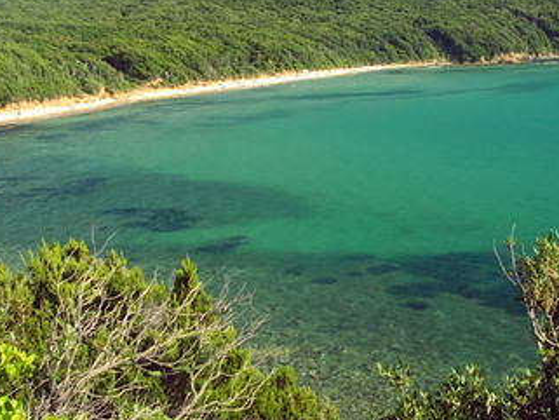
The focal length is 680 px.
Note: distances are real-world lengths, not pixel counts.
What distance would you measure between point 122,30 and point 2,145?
35.6 m

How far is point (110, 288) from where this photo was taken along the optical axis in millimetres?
9204

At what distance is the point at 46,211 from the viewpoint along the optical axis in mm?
23871

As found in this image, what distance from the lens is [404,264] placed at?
1782 cm

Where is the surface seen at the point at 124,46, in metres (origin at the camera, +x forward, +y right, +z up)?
(63.09, -14.22, 15.22)

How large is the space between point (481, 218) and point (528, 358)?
1001 centimetres

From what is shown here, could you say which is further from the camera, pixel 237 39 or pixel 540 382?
pixel 237 39

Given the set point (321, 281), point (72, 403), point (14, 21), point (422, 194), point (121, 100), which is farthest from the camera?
point (14, 21)

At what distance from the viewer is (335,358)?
12.7 m

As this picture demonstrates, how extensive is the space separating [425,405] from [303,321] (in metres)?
7.61

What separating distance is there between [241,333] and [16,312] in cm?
560

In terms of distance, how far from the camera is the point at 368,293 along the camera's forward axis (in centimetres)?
1584

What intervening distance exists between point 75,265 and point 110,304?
849 mm

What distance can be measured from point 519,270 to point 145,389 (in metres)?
4.25

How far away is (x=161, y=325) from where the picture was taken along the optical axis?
8568 mm

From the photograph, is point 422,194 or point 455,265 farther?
point 422,194

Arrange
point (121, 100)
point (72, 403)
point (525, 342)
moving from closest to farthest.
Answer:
point (72, 403)
point (525, 342)
point (121, 100)

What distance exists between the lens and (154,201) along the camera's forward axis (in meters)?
25.6

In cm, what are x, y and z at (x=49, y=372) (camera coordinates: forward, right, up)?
(554, -175, -123)

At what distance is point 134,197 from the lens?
26100mm

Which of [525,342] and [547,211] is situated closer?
[525,342]

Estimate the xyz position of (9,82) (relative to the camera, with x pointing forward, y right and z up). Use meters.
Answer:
(49.75, -19.18, 9.20)

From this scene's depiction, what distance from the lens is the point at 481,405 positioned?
645 centimetres
